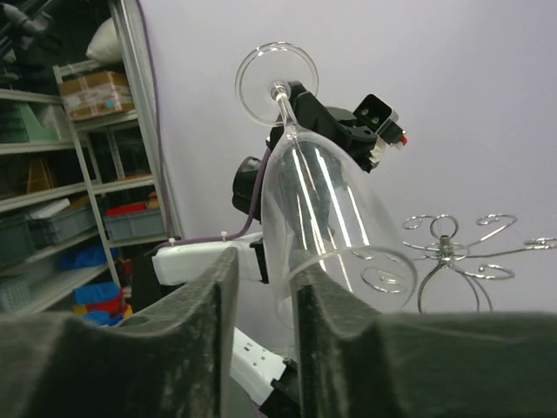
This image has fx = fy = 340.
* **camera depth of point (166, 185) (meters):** 0.759
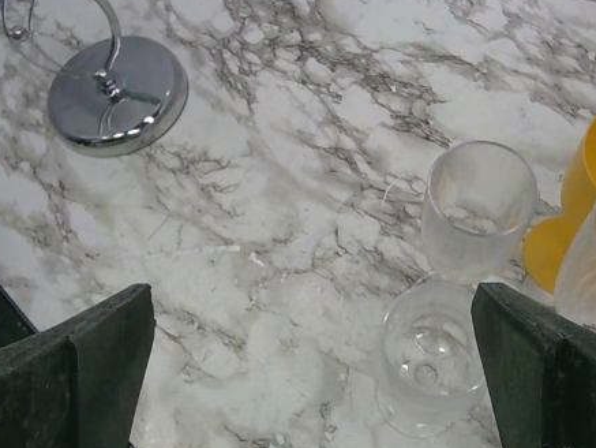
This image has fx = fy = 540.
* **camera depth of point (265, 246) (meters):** 0.487
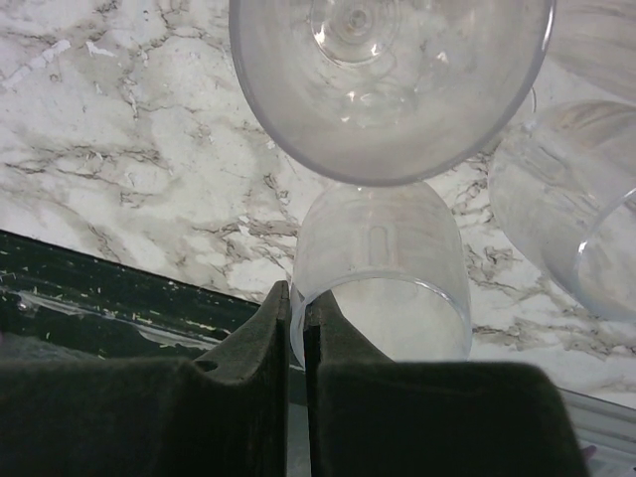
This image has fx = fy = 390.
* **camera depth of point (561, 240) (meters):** 0.126
